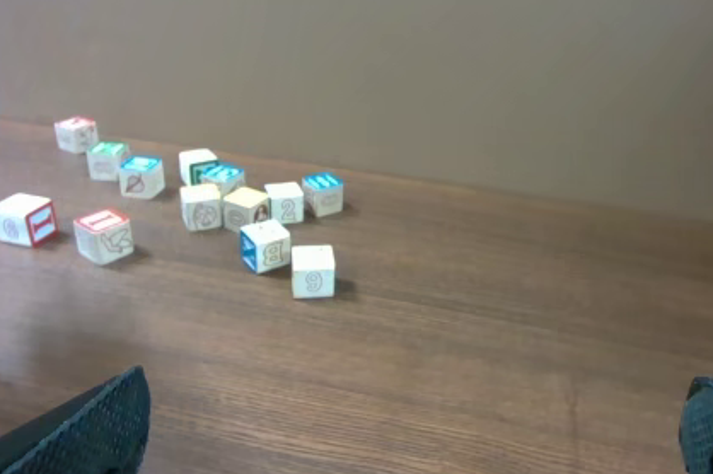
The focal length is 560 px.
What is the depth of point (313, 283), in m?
0.414
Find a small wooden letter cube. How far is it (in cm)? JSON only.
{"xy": [248, 202], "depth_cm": 48.2}
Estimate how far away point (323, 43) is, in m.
0.591
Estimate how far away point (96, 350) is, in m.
0.346
